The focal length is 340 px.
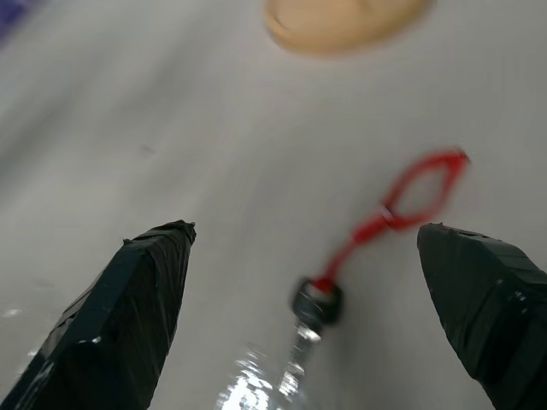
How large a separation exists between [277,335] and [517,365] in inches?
3.88

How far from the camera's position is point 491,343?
0.07 metres

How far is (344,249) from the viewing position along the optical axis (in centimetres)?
15.4

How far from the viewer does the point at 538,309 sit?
58 millimetres

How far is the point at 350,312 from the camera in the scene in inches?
5.51

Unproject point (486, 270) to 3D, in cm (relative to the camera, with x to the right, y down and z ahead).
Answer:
(4.5, 1.4, 6.9)

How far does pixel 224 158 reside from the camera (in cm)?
21.3

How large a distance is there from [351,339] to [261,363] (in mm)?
40

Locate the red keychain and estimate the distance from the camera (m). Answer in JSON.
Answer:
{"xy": [390, 224], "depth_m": 0.152}

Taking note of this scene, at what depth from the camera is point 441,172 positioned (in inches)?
6.12

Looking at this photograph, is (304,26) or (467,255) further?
(304,26)

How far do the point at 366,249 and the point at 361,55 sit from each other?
5.48 inches

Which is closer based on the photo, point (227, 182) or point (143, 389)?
point (143, 389)

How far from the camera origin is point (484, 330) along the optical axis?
69mm

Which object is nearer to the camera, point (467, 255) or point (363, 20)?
point (467, 255)

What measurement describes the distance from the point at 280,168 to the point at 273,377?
0.354 feet

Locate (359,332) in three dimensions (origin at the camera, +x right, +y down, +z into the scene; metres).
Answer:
(0.037, 0.051, 0.134)

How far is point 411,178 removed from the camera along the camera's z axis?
0.16 meters
